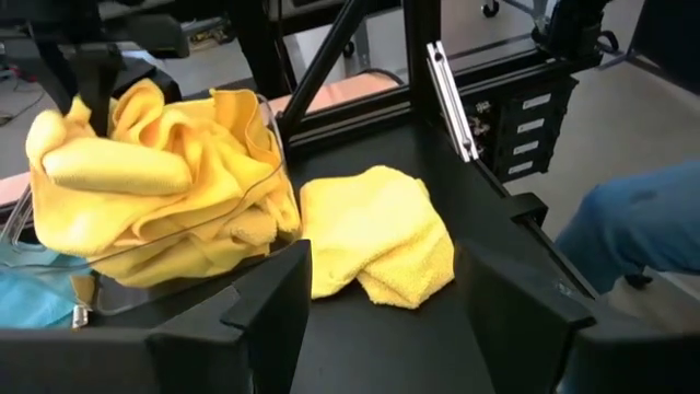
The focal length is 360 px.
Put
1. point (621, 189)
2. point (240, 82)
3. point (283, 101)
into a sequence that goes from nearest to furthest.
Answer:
point (283, 101) → point (621, 189) → point (240, 82)

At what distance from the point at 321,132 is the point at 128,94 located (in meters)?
0.24

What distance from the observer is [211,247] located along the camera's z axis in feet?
1.10

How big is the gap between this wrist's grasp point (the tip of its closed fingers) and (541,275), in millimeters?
44

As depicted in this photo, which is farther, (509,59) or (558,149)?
(558,149)

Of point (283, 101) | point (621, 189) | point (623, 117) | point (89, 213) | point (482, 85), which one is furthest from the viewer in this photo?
point (623, 117)

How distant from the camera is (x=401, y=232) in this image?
308mm

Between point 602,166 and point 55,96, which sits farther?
point 602,166

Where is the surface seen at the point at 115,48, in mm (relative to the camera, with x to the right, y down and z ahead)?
(-199, -128, 294)

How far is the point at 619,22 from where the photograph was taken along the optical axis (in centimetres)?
217.9

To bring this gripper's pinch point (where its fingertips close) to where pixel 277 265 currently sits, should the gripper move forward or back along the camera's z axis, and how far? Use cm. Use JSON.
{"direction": "back", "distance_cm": 2.4}

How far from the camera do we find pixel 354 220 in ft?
1.13

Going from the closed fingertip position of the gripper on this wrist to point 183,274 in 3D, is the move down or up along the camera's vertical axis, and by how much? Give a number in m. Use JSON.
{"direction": "down", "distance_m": 0.052}

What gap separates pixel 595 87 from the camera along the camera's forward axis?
74.25 inches

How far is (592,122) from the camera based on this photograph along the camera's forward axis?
1.69m

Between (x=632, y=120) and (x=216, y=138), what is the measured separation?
2.00m

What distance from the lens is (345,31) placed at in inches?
15.86

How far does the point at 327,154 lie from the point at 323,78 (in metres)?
0.10

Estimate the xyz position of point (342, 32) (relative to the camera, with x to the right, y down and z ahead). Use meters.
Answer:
(-0.012, -0.193, 0.403)

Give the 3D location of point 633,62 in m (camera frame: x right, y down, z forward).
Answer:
(1.604, -0.790, 2.001)

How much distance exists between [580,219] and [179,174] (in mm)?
833

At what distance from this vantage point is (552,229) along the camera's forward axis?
131.2cm

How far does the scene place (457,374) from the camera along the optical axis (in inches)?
10.48

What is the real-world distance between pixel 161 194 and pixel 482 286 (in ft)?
0.94

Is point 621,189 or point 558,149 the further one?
point 558,149

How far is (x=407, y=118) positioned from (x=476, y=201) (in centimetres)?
17.5

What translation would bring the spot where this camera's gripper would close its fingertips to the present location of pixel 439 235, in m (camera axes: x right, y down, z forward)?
(0.065, 0.011, 0.199)
